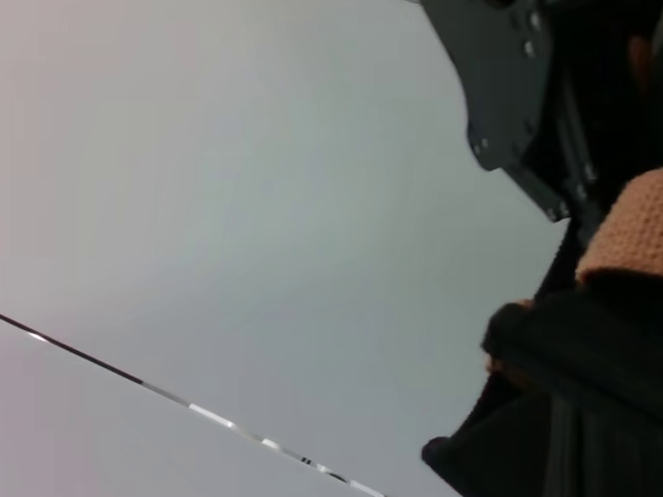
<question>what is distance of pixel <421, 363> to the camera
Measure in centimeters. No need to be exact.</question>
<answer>58 centimeters, roughly.</answer>
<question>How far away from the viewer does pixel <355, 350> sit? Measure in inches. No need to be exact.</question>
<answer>23 inches, roughly.</answer>
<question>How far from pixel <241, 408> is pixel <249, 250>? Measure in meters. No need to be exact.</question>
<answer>Straight line: 0.13 meters.</answer>
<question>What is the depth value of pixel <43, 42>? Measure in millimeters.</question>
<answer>Approximately 720 millimeters.</answer>
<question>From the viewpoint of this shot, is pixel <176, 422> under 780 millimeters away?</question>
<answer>Yes</answer>
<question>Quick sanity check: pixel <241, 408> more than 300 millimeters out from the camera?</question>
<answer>Yes</answer>
